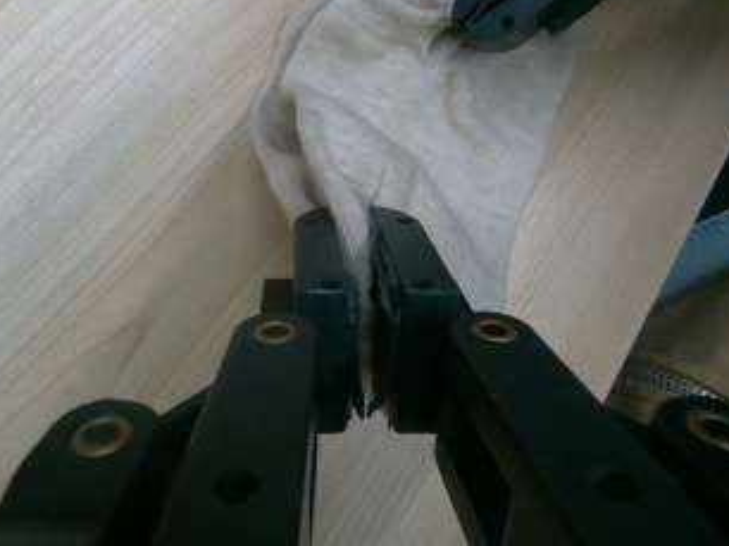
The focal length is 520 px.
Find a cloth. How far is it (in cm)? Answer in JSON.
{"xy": [403, 120], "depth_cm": 15.5}
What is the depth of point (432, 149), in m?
0.156
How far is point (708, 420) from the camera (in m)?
0.061
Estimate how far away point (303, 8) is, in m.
0.155
